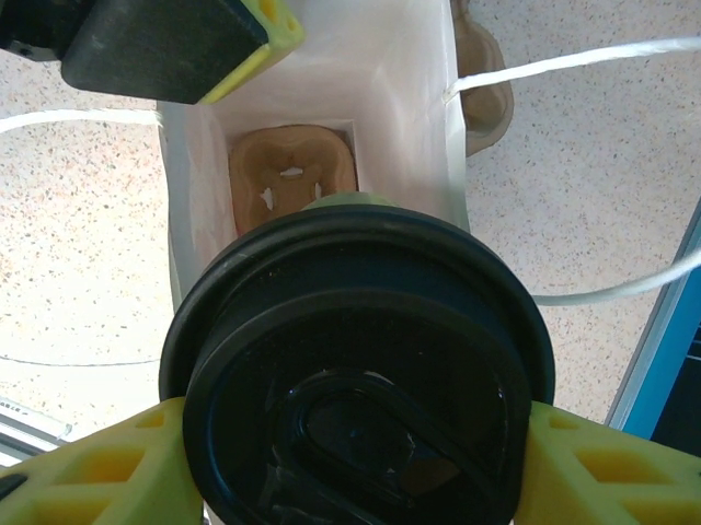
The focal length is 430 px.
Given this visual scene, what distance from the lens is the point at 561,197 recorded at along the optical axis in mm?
449

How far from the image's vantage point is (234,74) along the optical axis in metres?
0.123

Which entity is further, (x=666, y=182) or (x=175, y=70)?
(x=666, y=182)

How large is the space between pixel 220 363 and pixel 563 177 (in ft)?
1.514

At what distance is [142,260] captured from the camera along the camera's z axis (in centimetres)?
39.0

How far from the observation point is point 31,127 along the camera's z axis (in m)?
0.379

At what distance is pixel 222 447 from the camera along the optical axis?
8.3 centimetres

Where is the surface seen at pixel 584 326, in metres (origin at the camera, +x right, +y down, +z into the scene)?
(0.245, 0.063, 0.450)

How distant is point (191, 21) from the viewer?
10.2cm

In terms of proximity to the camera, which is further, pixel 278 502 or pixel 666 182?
pixel 666 182

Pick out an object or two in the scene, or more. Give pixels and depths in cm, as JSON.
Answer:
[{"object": "single takeout coffee", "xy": [356, 371], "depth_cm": 8.2}]

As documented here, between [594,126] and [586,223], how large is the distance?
10.6cm

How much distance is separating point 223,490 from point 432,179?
14.4cm

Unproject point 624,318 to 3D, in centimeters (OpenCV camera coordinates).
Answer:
(29.3, 5.6, 45.7)

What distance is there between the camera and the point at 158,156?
394mm

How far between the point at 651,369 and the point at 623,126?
26.8 cm

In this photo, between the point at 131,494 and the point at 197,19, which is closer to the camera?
the point at 131,494

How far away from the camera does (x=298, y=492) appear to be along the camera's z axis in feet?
0.285
